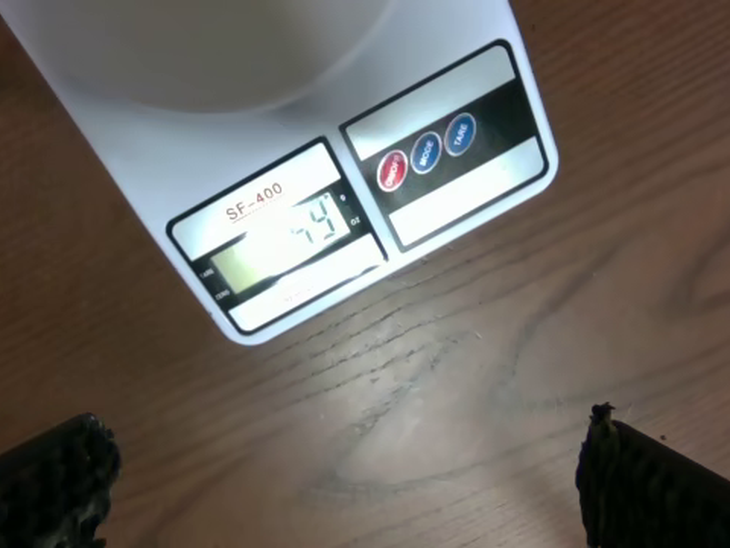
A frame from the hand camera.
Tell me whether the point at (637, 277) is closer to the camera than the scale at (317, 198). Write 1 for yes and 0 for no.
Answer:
0
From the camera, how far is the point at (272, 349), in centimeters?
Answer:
22.1 cm
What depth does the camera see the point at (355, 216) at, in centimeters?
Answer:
19.0 cm
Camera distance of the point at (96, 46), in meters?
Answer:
0.148 m
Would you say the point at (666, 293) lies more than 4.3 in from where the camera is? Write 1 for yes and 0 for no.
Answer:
1
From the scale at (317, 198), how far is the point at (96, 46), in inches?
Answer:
3.3 in
